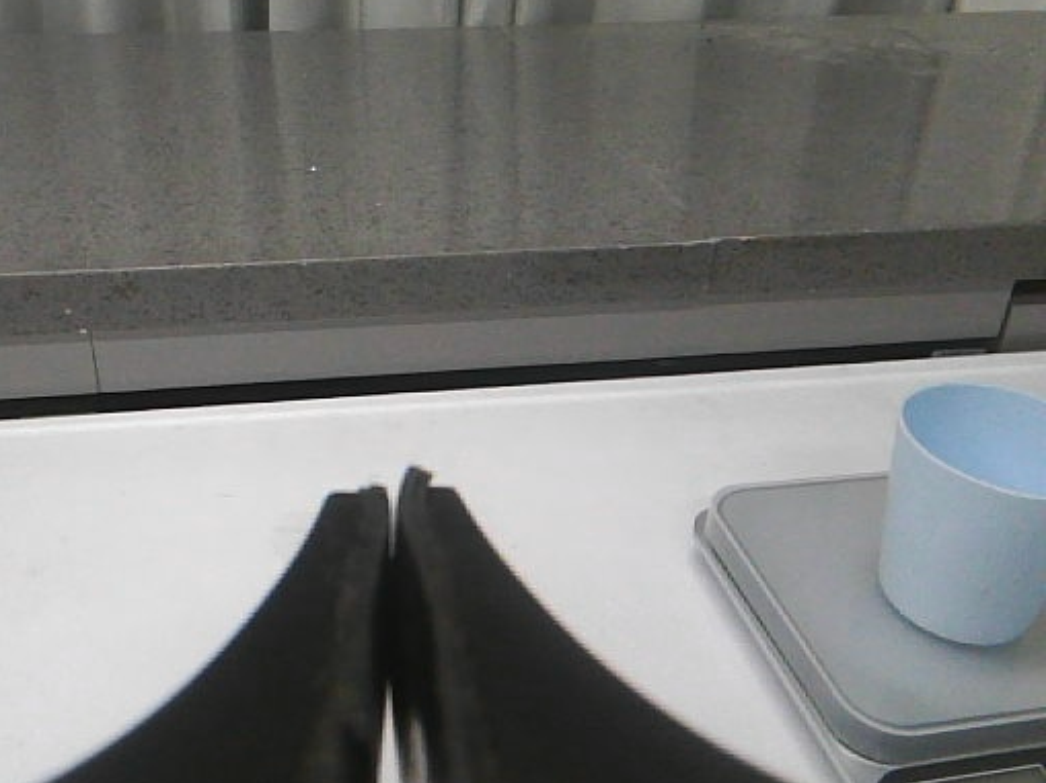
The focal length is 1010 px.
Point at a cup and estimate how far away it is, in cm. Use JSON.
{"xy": [960, 568], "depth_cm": 37.9}
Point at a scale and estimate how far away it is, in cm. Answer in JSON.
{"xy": [929, 726], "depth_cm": 36.9}
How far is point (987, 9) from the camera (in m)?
1.21
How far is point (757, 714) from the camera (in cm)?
41.5
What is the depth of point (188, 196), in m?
0.67
